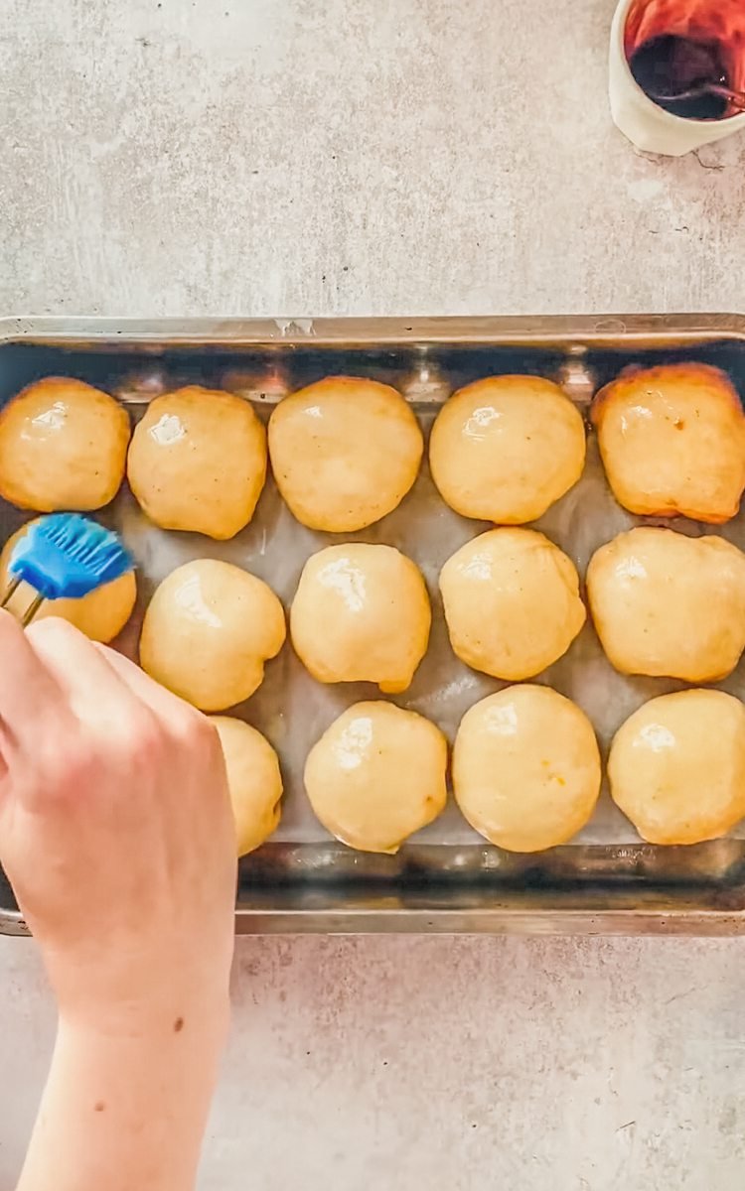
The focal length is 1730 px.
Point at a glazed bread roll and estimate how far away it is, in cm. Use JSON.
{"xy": [525, 768], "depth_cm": 69.9}
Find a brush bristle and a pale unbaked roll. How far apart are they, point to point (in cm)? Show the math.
Brush bristle: pixel (70, 556), depth ≈ 67.5 cm
Pale unbaked roll: pixel (376, 775), depth ≈ 70.0 cm
Difference in the image plane ≈ 14.9 cm
Depth difference = 70.0 - 67.5 = 2.5 cm
Straight-line distance = √(difference in the image plane² + depth difference²) = √(14.9² + 2.5²) = 15.1 cm
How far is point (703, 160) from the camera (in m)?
0.746
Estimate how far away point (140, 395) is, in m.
0.725
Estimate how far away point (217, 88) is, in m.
0.749
